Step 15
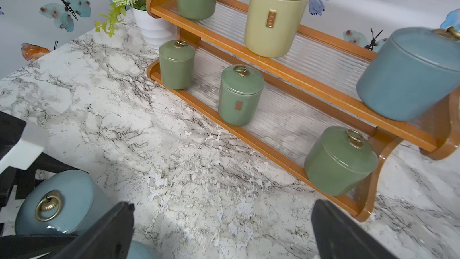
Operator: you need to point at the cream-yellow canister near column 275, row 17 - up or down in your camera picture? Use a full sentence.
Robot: Judging by the wrist camera, the tool tip reaches alignment with the cream-yellow canister near column 275, row 17 by moving up.
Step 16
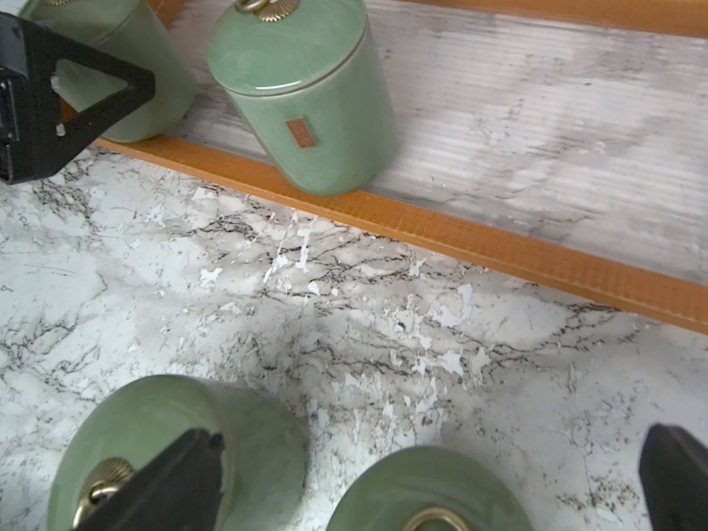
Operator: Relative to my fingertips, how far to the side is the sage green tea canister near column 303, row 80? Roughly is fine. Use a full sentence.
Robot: The left/right displacement of the sage green tea canister near column 303, row 80 relative to the tool tip is 57 mm to the left.
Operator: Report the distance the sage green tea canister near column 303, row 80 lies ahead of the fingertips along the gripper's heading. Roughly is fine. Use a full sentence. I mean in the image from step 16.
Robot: Measured along the approach axis, the fingertips are short of the sage green tea canister near column 303, row 80 by 135 mm.
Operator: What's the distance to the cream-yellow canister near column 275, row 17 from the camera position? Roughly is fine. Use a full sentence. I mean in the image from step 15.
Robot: The camera depth at the cream-yellow canister near column 275, row 17 is 253 mm.
